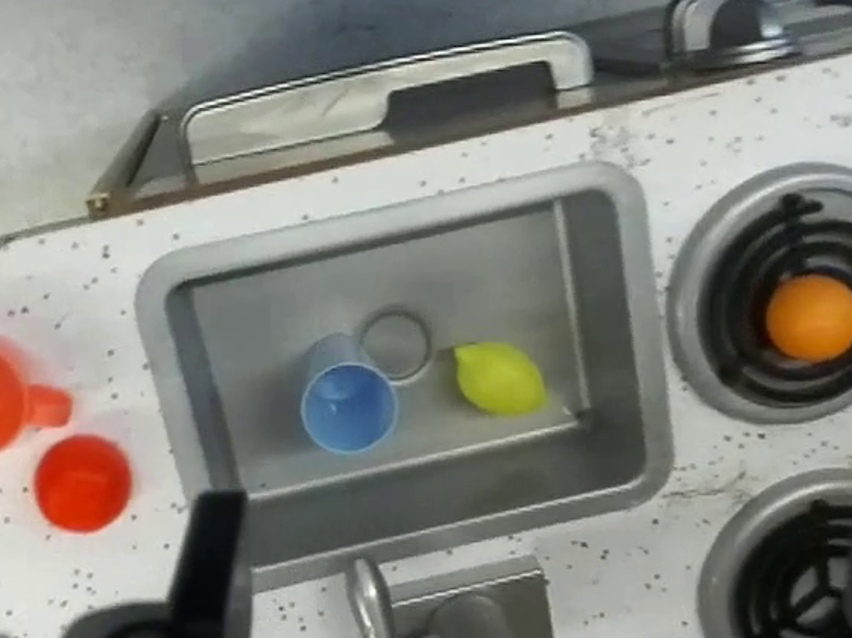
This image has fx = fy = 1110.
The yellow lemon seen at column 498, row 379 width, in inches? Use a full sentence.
The estimated width of the yellow lemon seen at column 498, row 379 is 1.8 inches.
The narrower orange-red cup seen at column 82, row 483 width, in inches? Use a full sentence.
The estimated width of the narrower orange-red cup seen at column 82, row 483 is 1.9 inches.
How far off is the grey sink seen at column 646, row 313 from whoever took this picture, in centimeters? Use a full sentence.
The grey sink seen at column 646, row 313 lies at roughly 55.1 centimeters from the camera.
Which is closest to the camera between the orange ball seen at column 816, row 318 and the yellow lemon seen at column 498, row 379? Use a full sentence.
From the camera's viewpoint, the closer of the orange ball seen at column 816, row 318 and the yellow lemon seen at column 498, row 379 is the orange ball.
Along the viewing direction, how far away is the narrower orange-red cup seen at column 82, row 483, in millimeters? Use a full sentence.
Seen from the camera, the narrower orange-red cup seen at column 82, row 483 lies at a depth of 527 millimeters.
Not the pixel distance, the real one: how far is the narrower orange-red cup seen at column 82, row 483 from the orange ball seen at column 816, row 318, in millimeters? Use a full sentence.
As the crow flies, the narrower orange-red cup seen at column 82, row 483 to the orange ball seen at column 816, row 318 is 351 millimeters.
